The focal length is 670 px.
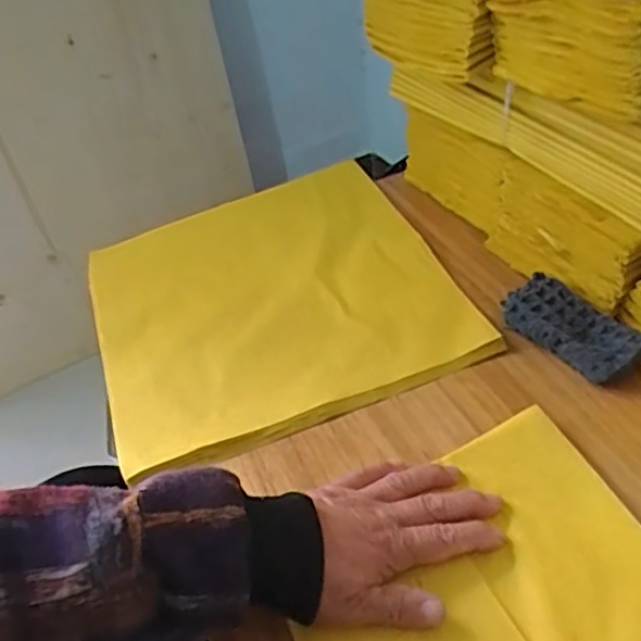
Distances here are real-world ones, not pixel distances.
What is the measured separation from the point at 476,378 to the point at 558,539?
14.3 cm

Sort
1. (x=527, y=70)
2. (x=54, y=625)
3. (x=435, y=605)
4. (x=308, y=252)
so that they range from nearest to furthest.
(x=54, y=625)
(x=435, y=605)
(x=527, y=70)
(x=308, y=252)

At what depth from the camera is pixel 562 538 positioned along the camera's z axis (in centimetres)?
39.5

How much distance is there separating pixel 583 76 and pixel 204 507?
1.189 feet

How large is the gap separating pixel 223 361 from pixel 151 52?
2.224 ft

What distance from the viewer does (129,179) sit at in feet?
4.10

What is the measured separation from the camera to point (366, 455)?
1.516 ft

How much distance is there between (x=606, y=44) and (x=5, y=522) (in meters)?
0.43

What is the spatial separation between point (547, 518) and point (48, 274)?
3.022 feet

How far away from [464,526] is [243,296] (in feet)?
0.94

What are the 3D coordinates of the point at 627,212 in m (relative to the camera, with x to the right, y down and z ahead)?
(0.220, -0.078, 0.473)

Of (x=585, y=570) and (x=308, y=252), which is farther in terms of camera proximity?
(x=308, y=252)

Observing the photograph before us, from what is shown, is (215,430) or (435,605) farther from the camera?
(215,430)

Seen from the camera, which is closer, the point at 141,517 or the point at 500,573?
the point at 141,517

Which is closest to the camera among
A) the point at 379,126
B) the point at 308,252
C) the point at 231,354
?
the point at 231,354

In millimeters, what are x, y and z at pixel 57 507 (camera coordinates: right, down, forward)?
(-125, 89, 320)

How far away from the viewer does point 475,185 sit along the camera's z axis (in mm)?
623

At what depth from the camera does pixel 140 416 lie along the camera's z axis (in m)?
0.51

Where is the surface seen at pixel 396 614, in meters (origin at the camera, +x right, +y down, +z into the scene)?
(0.041, 0.161, 0.359)

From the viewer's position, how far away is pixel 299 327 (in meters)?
0.56

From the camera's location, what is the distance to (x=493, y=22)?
49.4 cm

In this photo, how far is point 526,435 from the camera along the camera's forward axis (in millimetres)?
442

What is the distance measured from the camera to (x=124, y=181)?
4.117 ft
